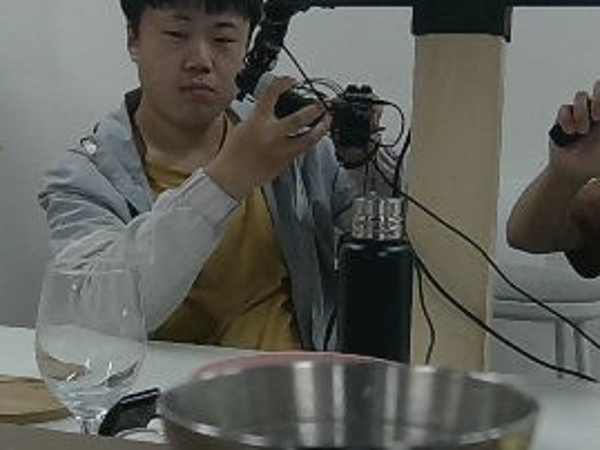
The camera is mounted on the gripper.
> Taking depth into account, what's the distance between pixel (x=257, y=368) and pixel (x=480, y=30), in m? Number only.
1.016
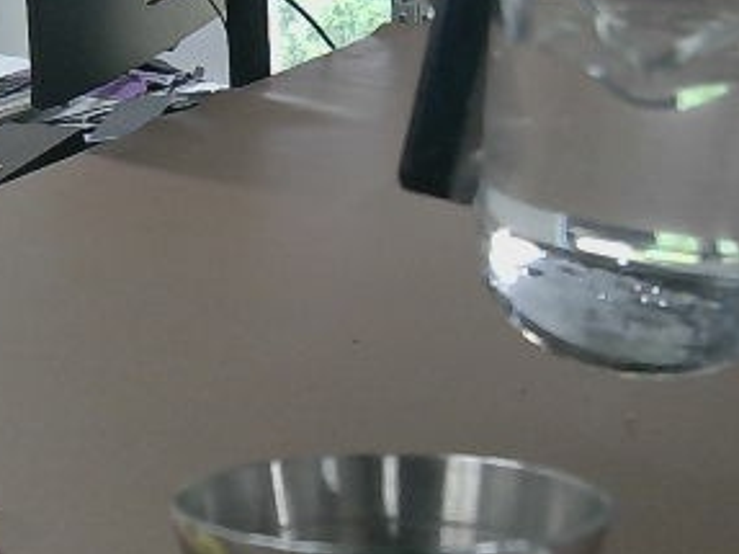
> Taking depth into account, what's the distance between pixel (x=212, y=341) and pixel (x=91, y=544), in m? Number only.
0.182
